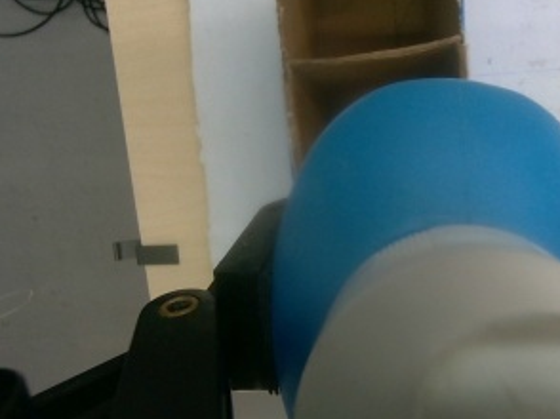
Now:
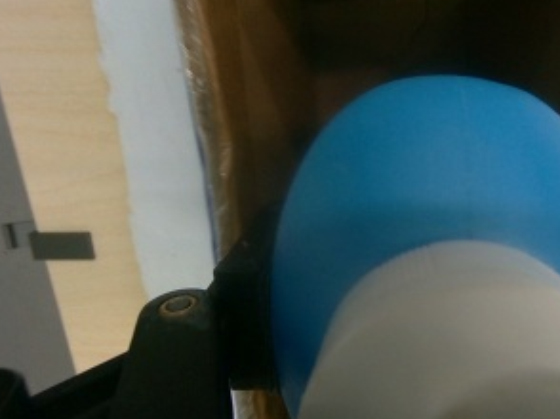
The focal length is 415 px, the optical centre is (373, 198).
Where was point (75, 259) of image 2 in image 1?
[165, 264]
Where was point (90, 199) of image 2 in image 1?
[179, 221]
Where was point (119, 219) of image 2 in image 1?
[198, 235]
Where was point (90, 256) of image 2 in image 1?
[176, 261]
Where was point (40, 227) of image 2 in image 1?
[144, 241]
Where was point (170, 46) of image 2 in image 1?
[240, 120]
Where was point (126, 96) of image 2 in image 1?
[210, 152]
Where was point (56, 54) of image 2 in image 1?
[166, 127]
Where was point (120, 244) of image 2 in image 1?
[198, 253]
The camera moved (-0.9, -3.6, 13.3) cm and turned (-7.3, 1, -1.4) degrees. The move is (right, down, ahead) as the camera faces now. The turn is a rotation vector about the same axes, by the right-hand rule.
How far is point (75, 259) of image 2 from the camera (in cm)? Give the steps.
Match in image 1: (165, 264)
Lens distortion: small
With the camera's turn undone = (165, 264) rotated by (7.3, -1, 1.4) degrees = (157, 206)
Shift in x = 157 − 75 = 82 px
Pixels from centre = 157 − 373 = -216 px
Depth = (focal length × move right − pixels from centre × move ahead) ÷ shift = (415 × (-0.9) − (-216) × 13.3) ÷ 82 = (-373.5 − (-2872.8)) ÷ 82 = 2499.3 ÷ 82 = 30.5 cm
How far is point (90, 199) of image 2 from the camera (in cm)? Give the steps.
Match in image 1: (179, 221)
Lens distortion: small
With the camera's turn undone = (179, 221) rotated by (7.3, -1, 1.4) degrees = (170, 163)
Shift in x = 170 − 90 = 80 px
Pixels from centre = 170 − 373 = -203 px
Depth = (focal length × move right − pixels from centre × move ahead) ÷ shift = (415 × (-0.9) − (-203) × 13.3) ÷ 80 = (-373.5 − (-2699.9)) ÷ 80 = 2326.4 ÷ 80 = 29.1 cm
